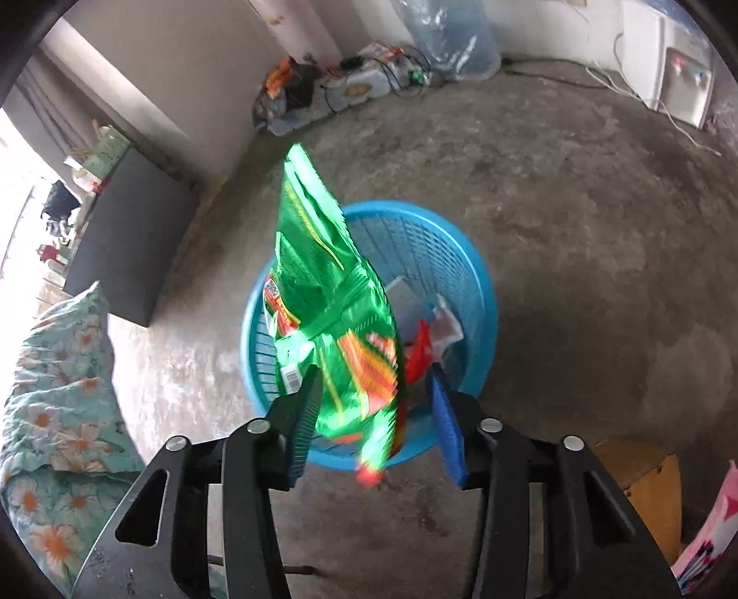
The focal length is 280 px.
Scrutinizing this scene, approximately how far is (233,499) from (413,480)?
1.396ft

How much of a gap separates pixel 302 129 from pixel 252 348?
0.89 meters

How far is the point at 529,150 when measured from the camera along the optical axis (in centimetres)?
49.4

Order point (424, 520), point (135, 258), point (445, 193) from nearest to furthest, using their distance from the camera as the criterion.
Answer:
point (424, 520), point (445, 193), point (135, 258)

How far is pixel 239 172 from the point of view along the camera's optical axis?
0.95 metres

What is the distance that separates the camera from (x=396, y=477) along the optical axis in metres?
0.40

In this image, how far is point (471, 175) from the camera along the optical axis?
1.733 feet

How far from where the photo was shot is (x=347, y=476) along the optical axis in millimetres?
428

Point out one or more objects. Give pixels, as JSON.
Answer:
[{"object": "wrapped water jug", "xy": [452, 36]}, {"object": "water dispenser", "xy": [682, 87]}, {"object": "green bag", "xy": [332, 314]}, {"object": "blue basket", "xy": [461, 257]}, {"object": "floral quilt", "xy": [60, 392]}, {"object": "dark cabinet", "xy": [134, 240]}]

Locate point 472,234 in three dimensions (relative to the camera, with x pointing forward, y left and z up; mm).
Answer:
(485, -172, 124)

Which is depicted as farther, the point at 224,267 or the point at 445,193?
the point at 224,267

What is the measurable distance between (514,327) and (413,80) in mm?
812

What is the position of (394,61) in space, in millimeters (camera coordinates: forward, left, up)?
(677, -56, 790)

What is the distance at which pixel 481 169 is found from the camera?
1.722 ft

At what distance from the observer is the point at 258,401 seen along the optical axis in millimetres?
275

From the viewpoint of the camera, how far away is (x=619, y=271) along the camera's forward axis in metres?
0.35

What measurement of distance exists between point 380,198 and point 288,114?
0.52 meters

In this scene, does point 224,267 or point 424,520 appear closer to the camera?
point 424,520
